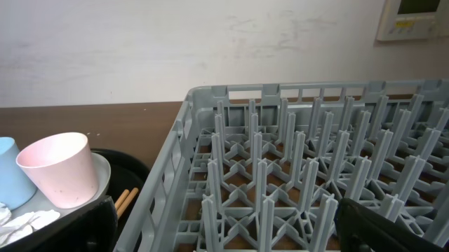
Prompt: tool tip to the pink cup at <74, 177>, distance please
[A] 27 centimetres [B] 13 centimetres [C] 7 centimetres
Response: [A] 27 centimetres

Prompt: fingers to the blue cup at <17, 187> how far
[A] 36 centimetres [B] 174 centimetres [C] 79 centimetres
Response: [A] 36 centimetres

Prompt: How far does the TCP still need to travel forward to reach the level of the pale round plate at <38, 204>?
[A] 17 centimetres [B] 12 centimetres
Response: [A] 17 centimetres

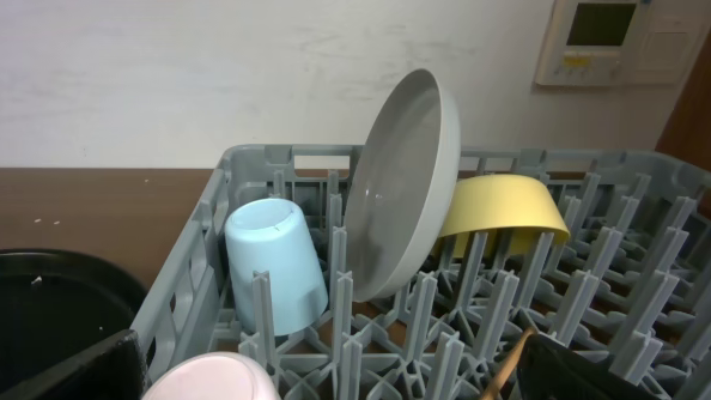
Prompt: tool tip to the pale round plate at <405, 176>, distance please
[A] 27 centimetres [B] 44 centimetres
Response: [A] 27 centimetres

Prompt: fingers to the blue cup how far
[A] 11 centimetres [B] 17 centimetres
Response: [B] 17 centimetres

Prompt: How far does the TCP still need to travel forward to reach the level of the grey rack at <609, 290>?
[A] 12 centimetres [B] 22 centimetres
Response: [B] 22 centimetres

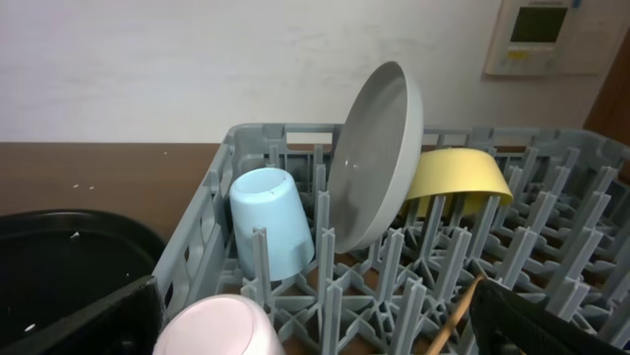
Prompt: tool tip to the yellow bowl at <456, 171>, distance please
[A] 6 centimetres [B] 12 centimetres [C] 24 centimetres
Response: [C] 24 centimetres

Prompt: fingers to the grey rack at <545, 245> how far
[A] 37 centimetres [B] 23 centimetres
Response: [A] 37 centimetres

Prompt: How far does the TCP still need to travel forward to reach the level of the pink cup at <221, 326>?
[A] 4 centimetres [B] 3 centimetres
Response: [A] 4 centimetres

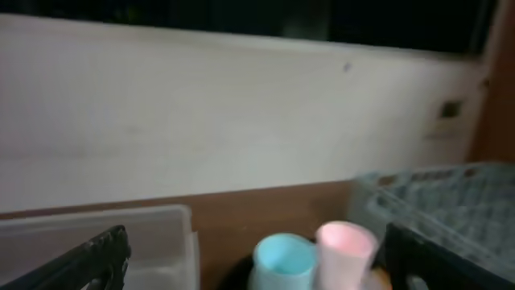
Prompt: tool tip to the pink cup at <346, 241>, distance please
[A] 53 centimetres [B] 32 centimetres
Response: [B] 32 centimetres

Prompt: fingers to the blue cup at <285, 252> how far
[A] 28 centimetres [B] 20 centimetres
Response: [A] 28 centimetres

